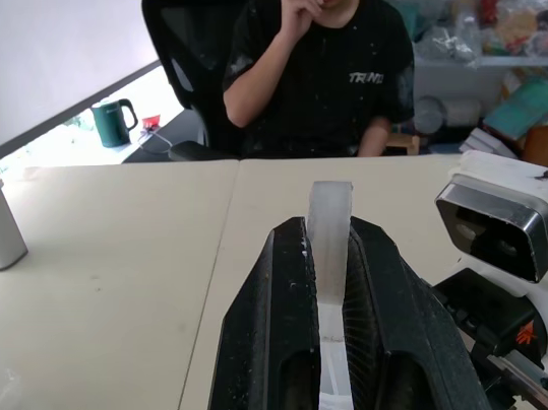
(1) From where the camera sits, does the seated person near (318, 67) lie nearer than the spot at pixel (81, 289)?
Solution: no
(2) Given 0.3m, is the spot at pixel (506, 159) nearer the camera than that?
Solution: yes
(3) How much distance separates the camera from the spot at pixel (22, 176)? Use a full sentence.
Solution: From where the picture was taken, the spot at pixel (22, 176) is about 0.650m away.
